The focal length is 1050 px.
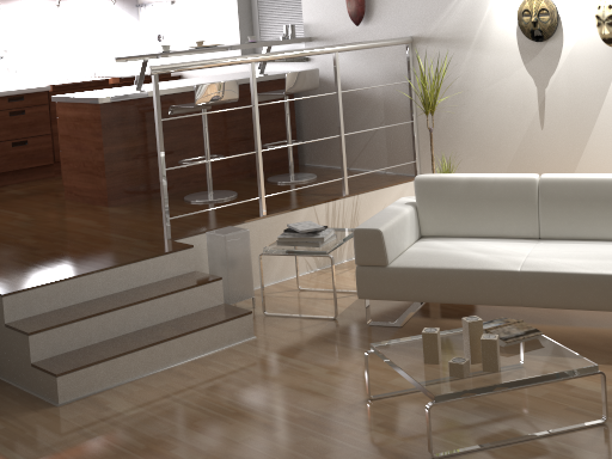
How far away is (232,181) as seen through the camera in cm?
826

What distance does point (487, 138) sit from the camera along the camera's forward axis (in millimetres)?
7322

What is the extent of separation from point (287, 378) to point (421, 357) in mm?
852

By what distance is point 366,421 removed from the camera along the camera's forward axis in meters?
4.70

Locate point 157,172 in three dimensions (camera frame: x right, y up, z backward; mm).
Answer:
(-1102, 420, -7774)

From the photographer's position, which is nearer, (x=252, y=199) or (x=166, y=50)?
(x=252, y=199)

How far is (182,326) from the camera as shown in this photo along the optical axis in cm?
568

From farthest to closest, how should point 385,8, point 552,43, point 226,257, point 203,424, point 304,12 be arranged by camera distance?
point 304,12, point 385,8, point 552,43, point 226,257, point 203,424

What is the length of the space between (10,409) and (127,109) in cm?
295

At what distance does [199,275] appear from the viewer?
20.0ft

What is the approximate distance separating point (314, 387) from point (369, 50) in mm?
3565

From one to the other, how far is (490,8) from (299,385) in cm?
320

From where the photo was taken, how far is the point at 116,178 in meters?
7.55

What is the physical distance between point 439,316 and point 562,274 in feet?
3.01

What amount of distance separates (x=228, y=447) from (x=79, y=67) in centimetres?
609

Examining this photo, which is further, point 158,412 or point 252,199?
point 252,199

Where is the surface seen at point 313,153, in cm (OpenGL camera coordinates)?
(7, 63, -868)

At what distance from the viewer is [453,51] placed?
737 cm

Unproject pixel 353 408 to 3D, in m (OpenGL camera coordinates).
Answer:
(0.21, -0.78, -4.85)

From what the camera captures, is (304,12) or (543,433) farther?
(304,12)

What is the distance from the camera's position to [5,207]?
783 cm

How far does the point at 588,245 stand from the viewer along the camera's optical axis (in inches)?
226

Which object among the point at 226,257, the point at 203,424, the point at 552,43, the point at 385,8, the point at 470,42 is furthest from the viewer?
the point at 385,8
